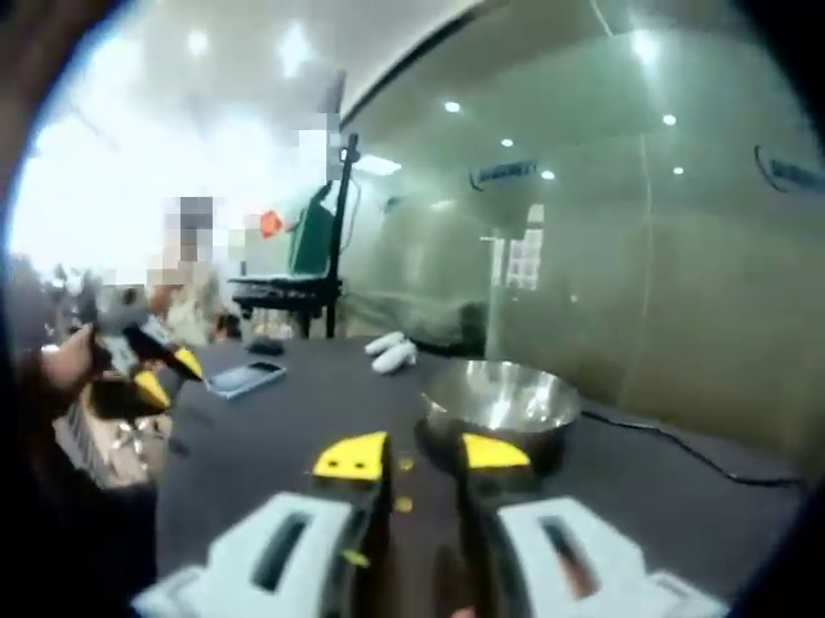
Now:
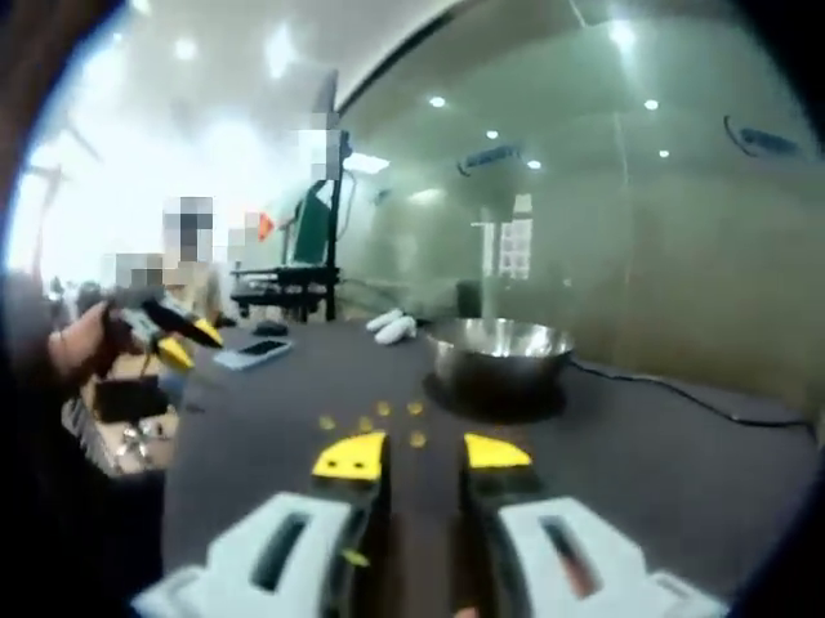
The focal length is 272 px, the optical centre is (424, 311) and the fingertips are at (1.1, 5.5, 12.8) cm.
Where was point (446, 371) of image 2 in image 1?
[439, 426]
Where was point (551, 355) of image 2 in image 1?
[552, 428]
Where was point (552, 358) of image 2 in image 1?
[554, 429]
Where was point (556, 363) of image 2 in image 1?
[558, 431]
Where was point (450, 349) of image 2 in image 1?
[443, 414]
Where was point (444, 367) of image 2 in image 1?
[437, 428]
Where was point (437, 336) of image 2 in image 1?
[433, 393]
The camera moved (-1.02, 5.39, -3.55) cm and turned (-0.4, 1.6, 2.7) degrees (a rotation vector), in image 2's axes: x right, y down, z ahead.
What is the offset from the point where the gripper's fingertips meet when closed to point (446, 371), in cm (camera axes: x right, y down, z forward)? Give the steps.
In image 1: (439, 426)
Lens distortion: too large to triangulate
Depth by eye ≈ 30.4 cm
Right of the camera ≈ 2.5 cm
Down from the camera ≈ 6.9 cm
Offset = (right, down, depth) - fingertips = (2.5, 6.9, 30.4) - (1.1, 5.5, 12.8) = (1.4, 1.4, 17.6) cm
Would the fingertips close on that exact spot? no
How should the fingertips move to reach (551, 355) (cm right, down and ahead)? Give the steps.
In image 1: (552, 428)
Lens distortion: too large to triangulate
Depth by eye ≈ 25.4 cm
Right of the camera ≈ 12.9 cm
Down from the camera ≈ 4.6 cm
Offset = (right, down, depth) - fingertips = (12.9, 4.6, 25.4) - (1.1, 5.5, 12.8) = (11.8, -0.9, 12.6) cm
Would the fingertips close on that exact spot? no
